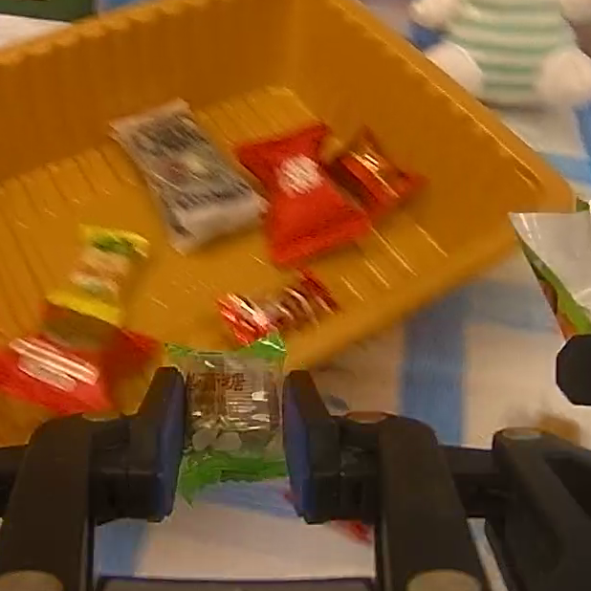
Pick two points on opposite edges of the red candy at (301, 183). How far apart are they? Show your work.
Physical size ≈ 6.0 cm
Edge pixels: (285, 135), (324, 250)
Size in the image = √((324 - 285)² + (250 - 135)²) = 121 px
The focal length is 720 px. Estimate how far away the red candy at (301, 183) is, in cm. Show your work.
Distance from the camera = focal length × physical size / size in the image = 720 × 6.0 / 121 = 35.7 cm
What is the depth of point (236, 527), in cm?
24.8
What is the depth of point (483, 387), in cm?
29.5
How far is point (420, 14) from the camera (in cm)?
42.4
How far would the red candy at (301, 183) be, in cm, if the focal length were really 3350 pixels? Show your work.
Distance from the camera = focal length × physical size / size in the image = 3350 × 6.0 / 121 = 166.1 cm
